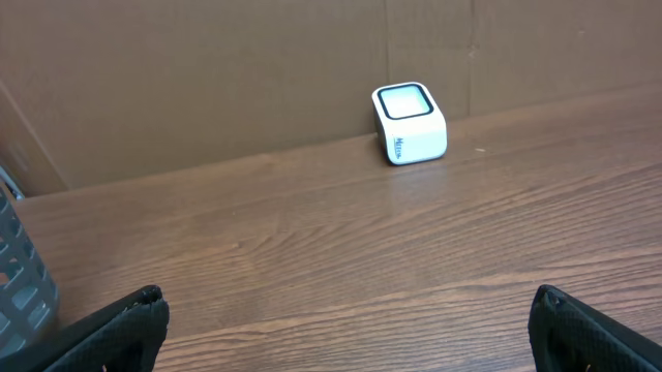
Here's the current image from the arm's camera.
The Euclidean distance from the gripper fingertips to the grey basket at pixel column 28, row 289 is 0.30 meters.
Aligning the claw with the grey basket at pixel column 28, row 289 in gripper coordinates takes 0.24 meters to the left and 0.12 meters down.
